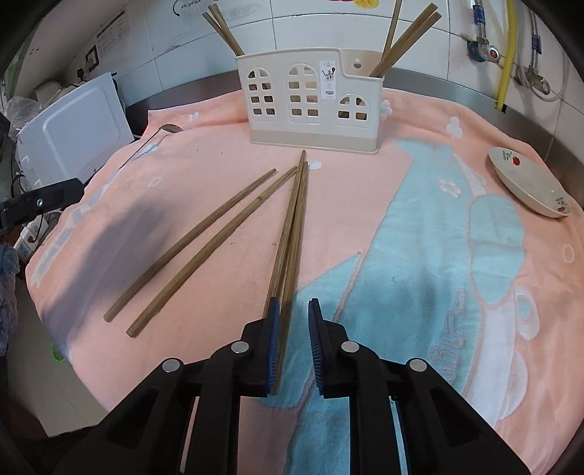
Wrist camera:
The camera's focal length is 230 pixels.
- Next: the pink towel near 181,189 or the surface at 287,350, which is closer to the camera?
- The surface at 287,350 sits closer.
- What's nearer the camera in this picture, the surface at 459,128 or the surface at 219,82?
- Pretty sure it's the surface at 459,128.
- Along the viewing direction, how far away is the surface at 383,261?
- Somewhere near 161 millimeters.
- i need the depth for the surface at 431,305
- I'd estimate 132 millimeters.
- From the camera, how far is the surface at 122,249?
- Around 198 millimeters.
